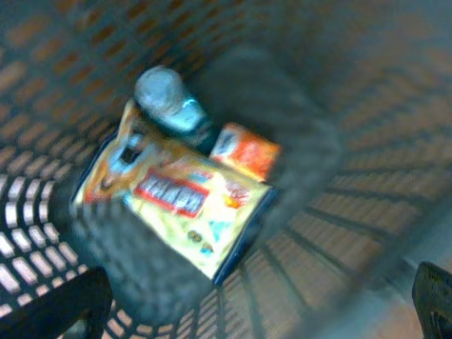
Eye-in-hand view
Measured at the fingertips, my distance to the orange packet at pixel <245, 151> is 0.30 metres.
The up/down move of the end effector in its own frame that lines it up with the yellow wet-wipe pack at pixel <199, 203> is 0.13 metres down.
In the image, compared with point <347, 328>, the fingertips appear higher.
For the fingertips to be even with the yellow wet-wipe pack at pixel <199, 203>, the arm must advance 0.25 metres.
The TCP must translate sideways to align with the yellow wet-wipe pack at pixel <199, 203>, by 0.08 metres left.
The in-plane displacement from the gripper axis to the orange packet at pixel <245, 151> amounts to 0.02 metres left and 0.08 metres down.
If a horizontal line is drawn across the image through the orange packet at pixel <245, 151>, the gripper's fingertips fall below it.
